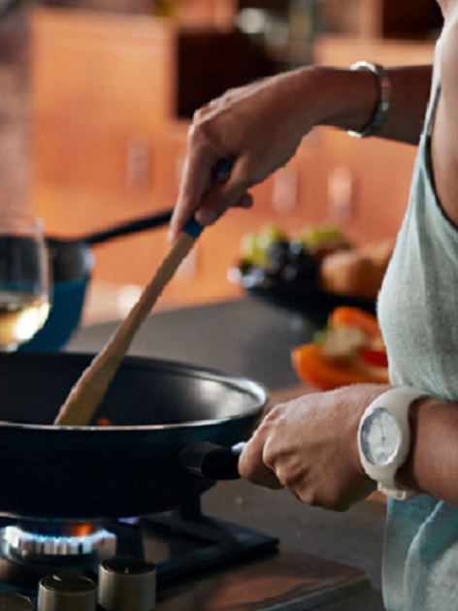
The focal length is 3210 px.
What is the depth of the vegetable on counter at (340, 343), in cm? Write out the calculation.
Edges: (291, 355), (387, 356)
Real span ≈ 8.5 cm
Span in pixels = √((387 - 291)² + (356 - 355)²) = 96 px
Distance from the camera = focal length × real span / span in pixels = 3210 × 8.5 / 96 = 284.2 cm
